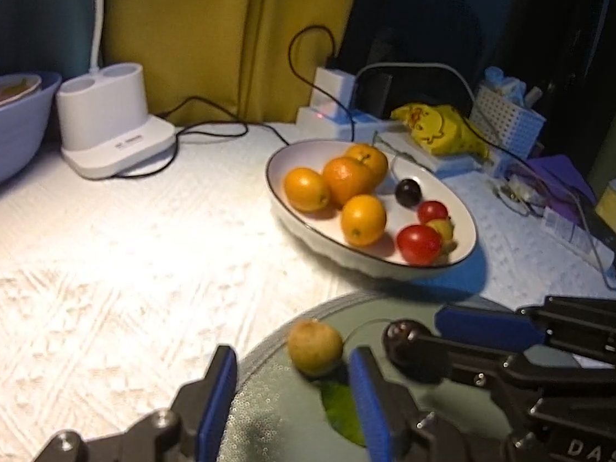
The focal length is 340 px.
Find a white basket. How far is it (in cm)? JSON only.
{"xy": [512, 126], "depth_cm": 39.7}
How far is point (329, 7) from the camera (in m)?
0.289
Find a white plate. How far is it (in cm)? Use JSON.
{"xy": [381, 261], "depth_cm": 19.2}
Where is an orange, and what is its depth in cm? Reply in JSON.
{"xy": [362, 220], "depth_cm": 21.9}
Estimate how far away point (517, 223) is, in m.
0.340
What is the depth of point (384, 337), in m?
0.170
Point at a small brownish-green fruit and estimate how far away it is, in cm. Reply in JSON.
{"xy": [313, 343], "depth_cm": 14.9}
